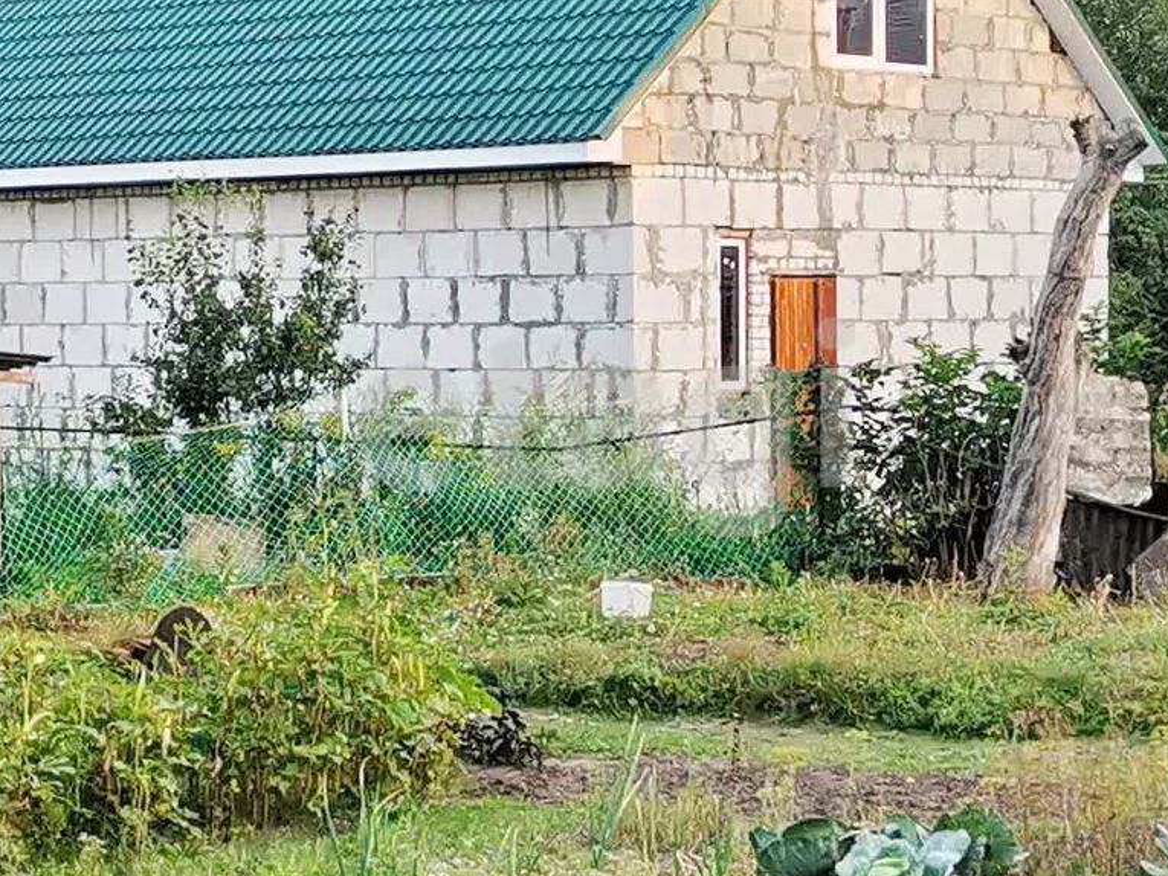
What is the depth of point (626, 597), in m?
18.719
